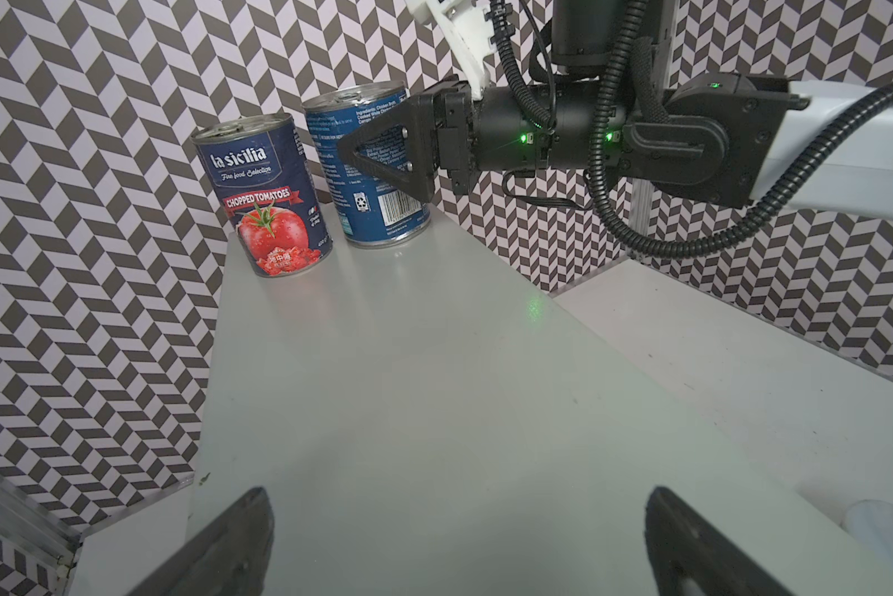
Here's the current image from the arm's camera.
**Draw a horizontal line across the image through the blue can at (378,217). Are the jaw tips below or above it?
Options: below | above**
below

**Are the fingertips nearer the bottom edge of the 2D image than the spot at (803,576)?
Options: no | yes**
no

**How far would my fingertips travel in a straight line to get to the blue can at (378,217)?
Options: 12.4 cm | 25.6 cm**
25.6 cm

